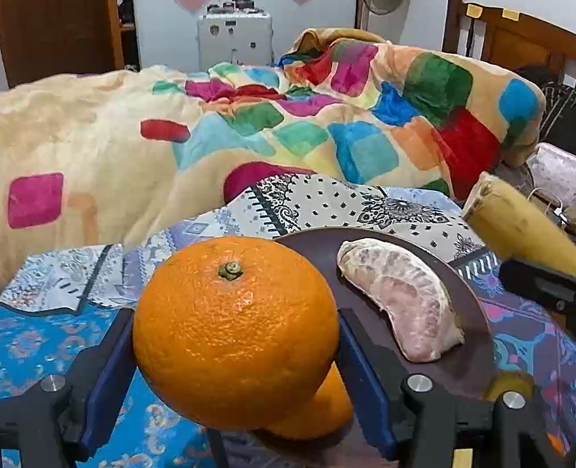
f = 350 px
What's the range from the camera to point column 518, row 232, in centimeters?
14.2 cm

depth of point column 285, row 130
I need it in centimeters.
55.6 cm

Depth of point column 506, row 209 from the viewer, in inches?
5.8 in

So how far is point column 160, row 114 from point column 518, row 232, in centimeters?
58.5 cm

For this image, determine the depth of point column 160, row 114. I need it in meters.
0.567 m

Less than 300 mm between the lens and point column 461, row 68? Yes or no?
no

